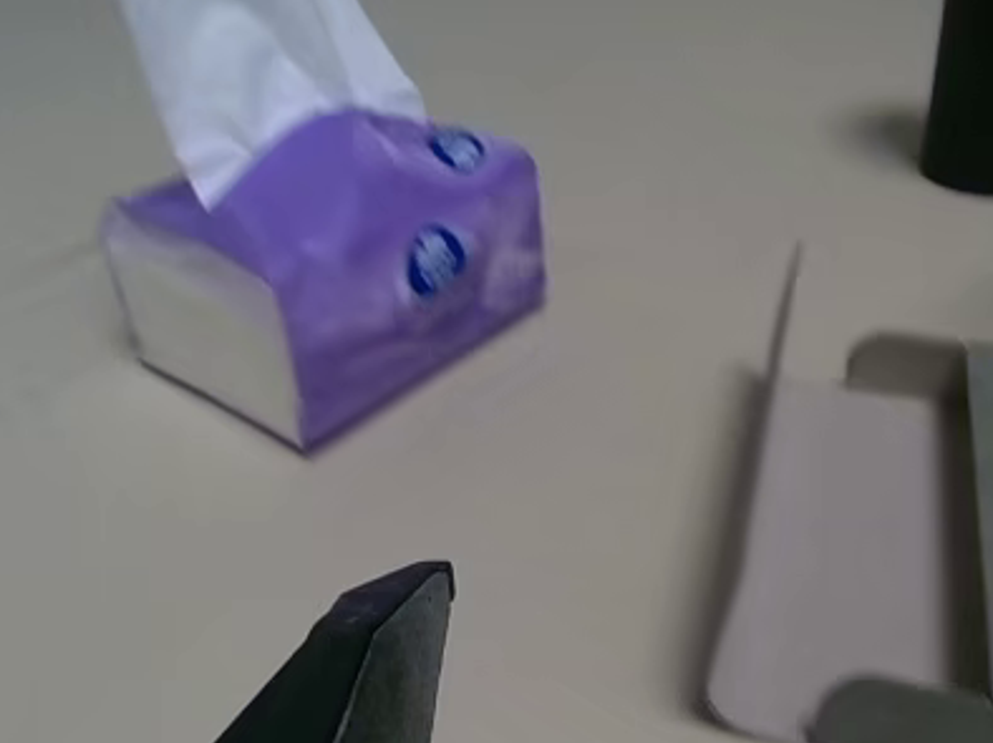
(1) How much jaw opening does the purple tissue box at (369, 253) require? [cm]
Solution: 8.7
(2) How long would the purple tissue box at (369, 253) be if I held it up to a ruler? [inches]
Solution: 5.9
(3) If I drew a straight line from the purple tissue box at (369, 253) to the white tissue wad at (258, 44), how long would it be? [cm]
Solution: 7.4
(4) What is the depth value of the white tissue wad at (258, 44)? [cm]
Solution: 30.6
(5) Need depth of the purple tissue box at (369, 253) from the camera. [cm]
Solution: 30.6
